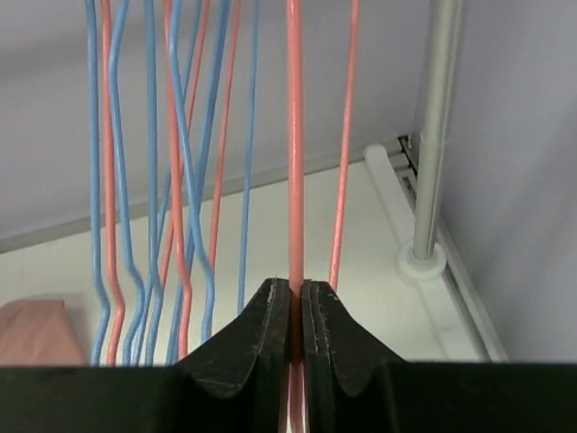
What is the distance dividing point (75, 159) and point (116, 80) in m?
0.136

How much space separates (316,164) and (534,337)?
1.179ft

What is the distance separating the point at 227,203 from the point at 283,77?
19.7cm

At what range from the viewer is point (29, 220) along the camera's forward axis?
66.0cm

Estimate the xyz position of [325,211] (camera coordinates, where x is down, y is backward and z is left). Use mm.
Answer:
(-6, -639, -51)

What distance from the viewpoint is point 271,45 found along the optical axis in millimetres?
522

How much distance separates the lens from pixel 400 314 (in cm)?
55.0

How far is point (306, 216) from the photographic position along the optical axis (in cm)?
63.8

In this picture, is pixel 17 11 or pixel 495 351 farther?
pixel 495 351

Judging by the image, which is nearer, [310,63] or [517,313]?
[517,313]

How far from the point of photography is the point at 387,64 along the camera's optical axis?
0.586 m

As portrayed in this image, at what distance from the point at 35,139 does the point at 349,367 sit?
0.575 metres

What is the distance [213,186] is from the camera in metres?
0.679

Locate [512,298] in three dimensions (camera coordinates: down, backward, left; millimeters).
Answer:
(92, -515, -251)

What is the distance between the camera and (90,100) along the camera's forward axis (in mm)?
481

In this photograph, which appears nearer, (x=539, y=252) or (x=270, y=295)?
(x=270, y=295)

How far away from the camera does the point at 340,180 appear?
648 mm

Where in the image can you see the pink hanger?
(297, 120)
